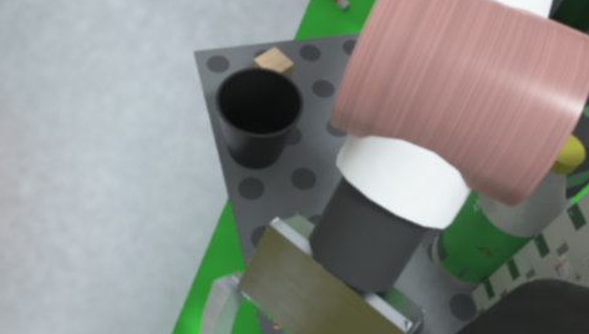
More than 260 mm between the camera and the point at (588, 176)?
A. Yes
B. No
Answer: A
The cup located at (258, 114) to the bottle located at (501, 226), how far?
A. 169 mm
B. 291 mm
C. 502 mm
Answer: B
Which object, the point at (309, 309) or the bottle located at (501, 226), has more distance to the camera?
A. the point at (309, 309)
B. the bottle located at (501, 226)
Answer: B
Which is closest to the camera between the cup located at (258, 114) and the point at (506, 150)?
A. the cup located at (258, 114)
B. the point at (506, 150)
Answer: B
